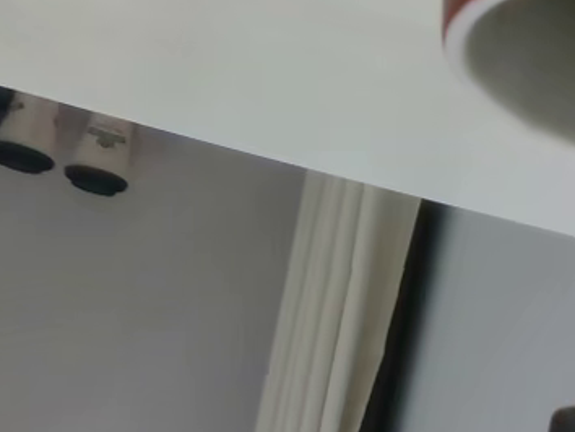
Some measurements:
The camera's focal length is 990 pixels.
> distance from point (247, 325) to point (172, 164) in cm? Return JSON.
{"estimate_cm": 28}
> Distance from point (299, 414) to point (380, 138) in cm? Return JSON.
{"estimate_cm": 76}
> Give an estimate of the distance between point (39, 265) and point (293, 174). Answer in cm. Return JSON.
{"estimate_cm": 42}
